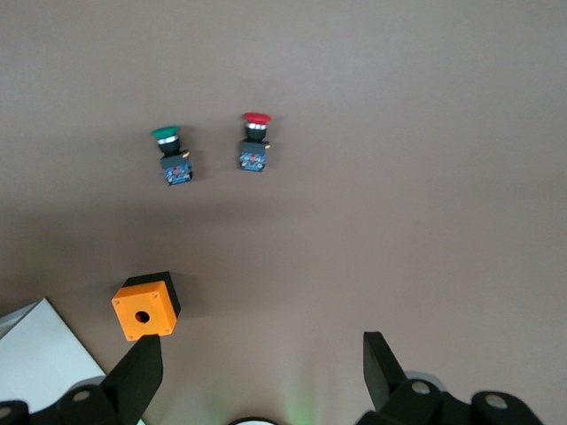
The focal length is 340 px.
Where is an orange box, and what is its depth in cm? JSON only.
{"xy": [146, 310], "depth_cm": 51.8}
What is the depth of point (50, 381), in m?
0.51
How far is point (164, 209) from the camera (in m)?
0.53
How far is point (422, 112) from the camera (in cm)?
50.2
